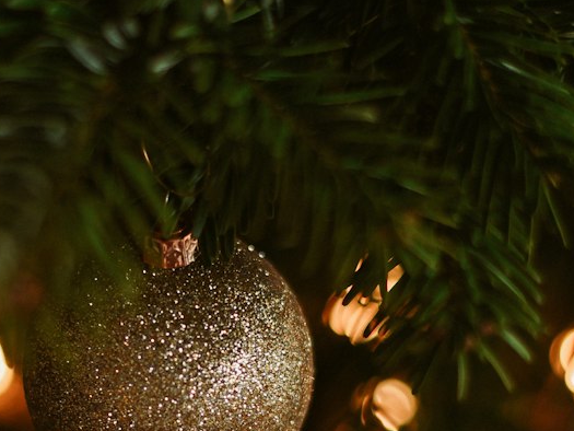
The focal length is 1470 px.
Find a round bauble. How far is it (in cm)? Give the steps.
Position in the image: (173, 383)
Edges: (35, 426), (307, 334)
Size in pixels = √((307 - 35)² + (426 - 334)²) = 287 px
Real size ≈ 6.0 cm
Depth = focal length · real size / size in pixels = 1470 · 6.0 / 287 = 30.7 cm
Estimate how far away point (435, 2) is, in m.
0.27
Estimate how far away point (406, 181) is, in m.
0.23
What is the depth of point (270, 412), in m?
0.31
